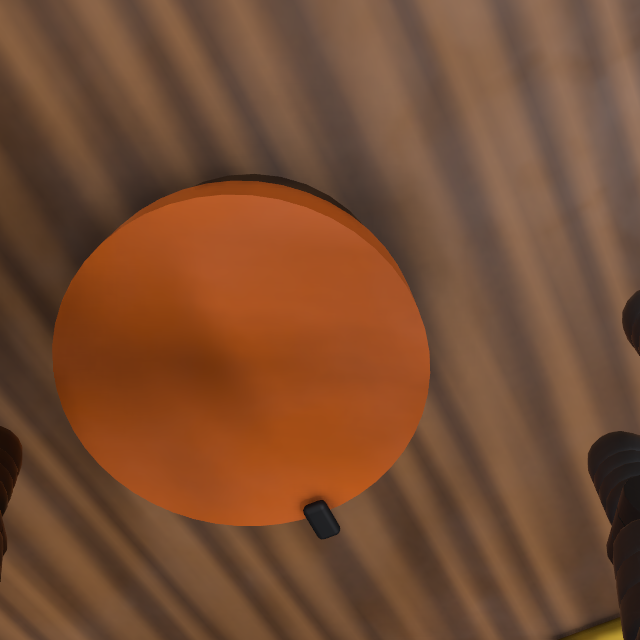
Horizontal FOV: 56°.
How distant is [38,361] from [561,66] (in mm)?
208

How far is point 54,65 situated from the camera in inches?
7.32

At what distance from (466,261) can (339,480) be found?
3.45 inches

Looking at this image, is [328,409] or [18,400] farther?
[18,400]

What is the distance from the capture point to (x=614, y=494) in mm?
127

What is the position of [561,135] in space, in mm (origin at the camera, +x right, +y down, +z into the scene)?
(78, -60, 197)

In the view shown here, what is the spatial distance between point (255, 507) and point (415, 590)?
0.407ft

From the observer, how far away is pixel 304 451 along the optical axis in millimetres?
185

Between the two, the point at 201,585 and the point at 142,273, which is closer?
the point at 142,273

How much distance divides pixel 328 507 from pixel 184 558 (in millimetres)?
110

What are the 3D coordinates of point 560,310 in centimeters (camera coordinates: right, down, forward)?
(8.8, -0.3, 22.2)

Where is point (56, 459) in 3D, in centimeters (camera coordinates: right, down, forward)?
(-10.7, 5.7, 24.5)

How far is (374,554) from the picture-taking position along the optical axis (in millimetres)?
269

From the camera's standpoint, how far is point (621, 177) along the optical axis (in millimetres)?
203

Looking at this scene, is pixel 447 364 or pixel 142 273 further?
pixel 447 364

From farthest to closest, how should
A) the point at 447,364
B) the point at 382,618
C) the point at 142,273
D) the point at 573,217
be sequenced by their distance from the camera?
the point at 382,618, the point at 447,364, the point at 573,217, the point at 142,273

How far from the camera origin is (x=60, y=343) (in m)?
0.17

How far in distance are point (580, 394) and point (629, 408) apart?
0.071ft

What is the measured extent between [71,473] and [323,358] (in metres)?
0.14

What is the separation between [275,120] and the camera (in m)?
0.19

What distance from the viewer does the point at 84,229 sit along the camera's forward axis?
0.679 ft

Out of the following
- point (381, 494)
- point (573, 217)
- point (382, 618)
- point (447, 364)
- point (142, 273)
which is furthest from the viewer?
point (382, 618)

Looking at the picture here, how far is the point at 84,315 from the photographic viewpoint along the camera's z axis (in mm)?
166
